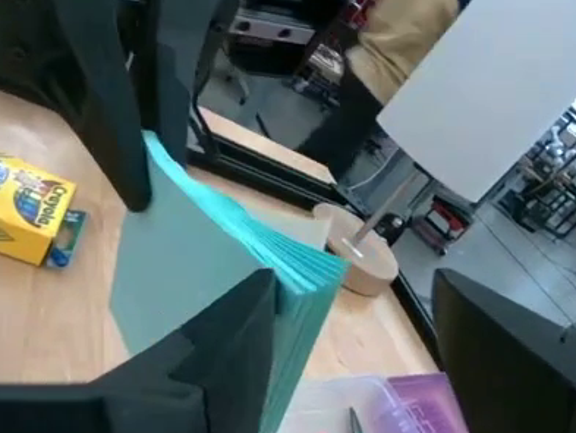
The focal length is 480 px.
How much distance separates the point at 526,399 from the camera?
67 millimetres

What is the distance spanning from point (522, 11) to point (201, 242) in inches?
18.28

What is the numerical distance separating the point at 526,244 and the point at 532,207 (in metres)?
0.430

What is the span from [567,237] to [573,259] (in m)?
0.316

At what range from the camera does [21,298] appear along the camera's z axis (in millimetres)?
304

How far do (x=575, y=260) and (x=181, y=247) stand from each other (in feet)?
18.647

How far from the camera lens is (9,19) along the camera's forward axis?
0.485 ft

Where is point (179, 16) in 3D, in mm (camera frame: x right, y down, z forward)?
(-35, -65, 155)

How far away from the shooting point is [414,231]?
147.15 inches

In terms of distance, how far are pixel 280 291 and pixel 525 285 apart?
443.4cm

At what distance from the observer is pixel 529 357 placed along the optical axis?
66mm

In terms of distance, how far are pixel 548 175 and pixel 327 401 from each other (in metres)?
5.233

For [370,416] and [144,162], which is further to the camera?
[370,416]

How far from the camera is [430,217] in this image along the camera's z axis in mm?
3821

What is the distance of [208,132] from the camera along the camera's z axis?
1.843 feet

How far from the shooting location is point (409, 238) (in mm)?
3564

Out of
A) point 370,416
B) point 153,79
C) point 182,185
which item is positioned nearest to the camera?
point 182,185

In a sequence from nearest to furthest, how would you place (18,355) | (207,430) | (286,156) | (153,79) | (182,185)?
1. (207,430)
2. (182,185)
3. (153,79)
4. (18,355)
5. (286,156)

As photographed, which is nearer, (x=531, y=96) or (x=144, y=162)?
(x=144, y=162)

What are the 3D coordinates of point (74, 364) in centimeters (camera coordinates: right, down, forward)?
(-12.9, 8.9, 29.2)

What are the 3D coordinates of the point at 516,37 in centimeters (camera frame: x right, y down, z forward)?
(22.7, -17.8, 45.5)

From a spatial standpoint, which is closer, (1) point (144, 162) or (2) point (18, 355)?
(1) point (144, 162)

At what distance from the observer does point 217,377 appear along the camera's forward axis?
0.063 meters
